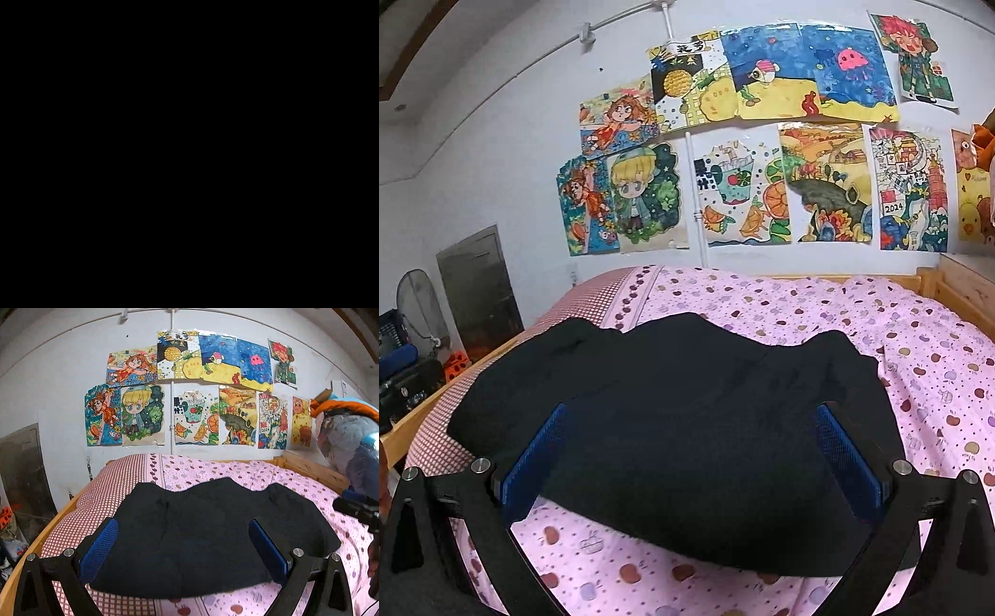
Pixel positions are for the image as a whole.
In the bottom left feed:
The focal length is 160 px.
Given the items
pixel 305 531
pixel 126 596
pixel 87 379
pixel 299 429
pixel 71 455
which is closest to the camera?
pixel 126 596

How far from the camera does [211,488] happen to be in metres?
0.379

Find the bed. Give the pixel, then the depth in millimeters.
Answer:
[237,469], 736 millimeters

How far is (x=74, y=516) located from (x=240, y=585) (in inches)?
15.99

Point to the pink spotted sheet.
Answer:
[322, 495]

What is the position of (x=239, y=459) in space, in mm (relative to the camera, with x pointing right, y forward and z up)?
(315, 976, 17)

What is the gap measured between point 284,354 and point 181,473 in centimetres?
113.0

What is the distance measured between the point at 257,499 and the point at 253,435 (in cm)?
70.3

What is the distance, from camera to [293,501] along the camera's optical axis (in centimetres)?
35.4

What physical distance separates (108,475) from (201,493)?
35.8 cm

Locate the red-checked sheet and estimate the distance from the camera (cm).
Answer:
(114,479), 49.2 cm

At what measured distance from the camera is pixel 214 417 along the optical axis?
88.8cm

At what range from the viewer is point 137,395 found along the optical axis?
0.797 meters

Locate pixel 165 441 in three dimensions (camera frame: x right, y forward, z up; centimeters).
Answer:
(-13.6, 88.9, 11.9)

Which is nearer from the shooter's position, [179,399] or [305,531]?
[305,531]

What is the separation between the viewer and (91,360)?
683 mm

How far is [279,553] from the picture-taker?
0.064m

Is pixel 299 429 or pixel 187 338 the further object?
pixel 299 429

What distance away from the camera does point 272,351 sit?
0.792 metres

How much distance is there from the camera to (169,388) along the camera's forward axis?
812mm
